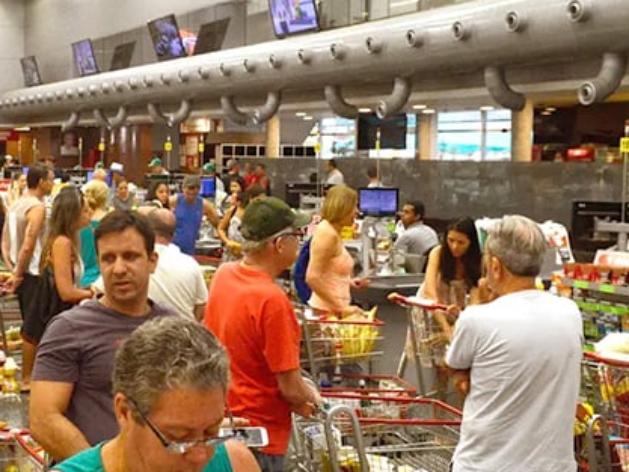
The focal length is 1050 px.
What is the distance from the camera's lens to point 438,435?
196 inches

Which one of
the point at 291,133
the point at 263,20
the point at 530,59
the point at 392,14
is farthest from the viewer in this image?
the point at 291,133

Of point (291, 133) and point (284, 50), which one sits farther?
point (291, 133)

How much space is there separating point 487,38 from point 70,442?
10.8m

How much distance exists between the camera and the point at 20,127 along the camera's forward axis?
116 ft

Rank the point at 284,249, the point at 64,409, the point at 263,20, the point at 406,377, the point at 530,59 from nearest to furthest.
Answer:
the point at 64,409 → the point at 284,249 → the point at 406,377 → the point at 530,59 → the point at 263,20

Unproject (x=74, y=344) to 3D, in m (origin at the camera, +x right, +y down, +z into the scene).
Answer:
(-0.70, 0.32, 3.02)

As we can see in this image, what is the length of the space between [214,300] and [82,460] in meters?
2.03

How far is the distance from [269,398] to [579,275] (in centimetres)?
344

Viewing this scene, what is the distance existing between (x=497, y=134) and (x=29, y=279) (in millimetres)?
20974

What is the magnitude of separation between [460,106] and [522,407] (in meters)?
18.7

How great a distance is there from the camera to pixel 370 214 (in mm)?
14724

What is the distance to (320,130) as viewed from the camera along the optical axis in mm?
31789

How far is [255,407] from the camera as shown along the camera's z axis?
3655 mm

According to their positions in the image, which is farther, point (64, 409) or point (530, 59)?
point (530, 59)

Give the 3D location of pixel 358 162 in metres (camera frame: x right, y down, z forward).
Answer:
(0.86, -1.47, 21.22)

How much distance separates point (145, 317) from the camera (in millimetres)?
3186

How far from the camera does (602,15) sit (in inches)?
441

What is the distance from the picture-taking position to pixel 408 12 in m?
16.1

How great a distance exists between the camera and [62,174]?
22.1 m

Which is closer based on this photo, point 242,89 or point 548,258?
point 548,258

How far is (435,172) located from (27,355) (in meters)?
13.0

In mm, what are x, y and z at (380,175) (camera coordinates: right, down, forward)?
(1262, -1158, 20519)
